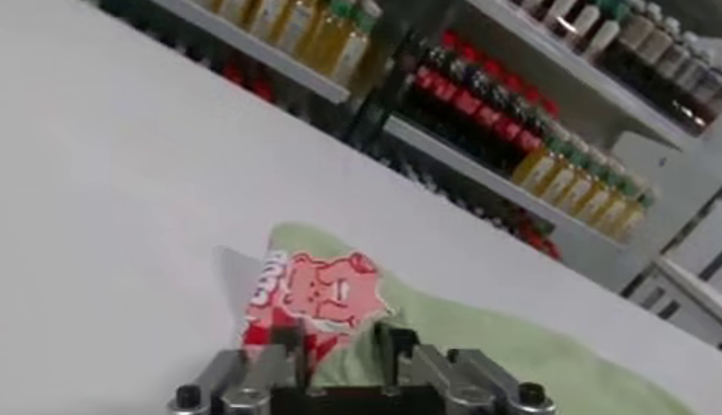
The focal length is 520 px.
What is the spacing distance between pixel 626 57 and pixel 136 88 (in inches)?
54.42

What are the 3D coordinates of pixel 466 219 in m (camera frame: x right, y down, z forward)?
(0.118, 0.014, 0.604)

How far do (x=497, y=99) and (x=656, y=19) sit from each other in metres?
0.445

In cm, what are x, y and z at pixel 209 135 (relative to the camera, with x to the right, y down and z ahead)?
(-11.5, -5.4, 38.4)

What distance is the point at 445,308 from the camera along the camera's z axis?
364 millimetres

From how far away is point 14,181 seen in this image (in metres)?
0.223

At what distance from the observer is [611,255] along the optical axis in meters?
1.659

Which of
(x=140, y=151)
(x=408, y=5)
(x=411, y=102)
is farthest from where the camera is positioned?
(x=411, y=102)

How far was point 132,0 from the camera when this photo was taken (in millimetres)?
1303

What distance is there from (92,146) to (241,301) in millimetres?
127

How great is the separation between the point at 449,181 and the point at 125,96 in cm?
139.3

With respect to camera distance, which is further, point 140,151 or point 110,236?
point 140,151

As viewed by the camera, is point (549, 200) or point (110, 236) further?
point (549, 200)

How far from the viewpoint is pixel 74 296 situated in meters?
0.194

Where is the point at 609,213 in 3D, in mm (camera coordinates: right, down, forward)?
(713, 16, 1569)

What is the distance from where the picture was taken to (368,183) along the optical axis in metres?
0.507

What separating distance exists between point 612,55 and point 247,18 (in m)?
0.942

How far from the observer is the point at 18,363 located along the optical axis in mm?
159

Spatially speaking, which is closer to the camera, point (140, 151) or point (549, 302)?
point (140, 151)

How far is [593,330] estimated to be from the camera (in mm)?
535

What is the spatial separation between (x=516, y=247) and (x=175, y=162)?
0.435 metres

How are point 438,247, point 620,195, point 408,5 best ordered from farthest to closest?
point 620,195 → point 408,5 → point 438,247

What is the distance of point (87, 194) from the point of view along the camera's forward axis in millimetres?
247
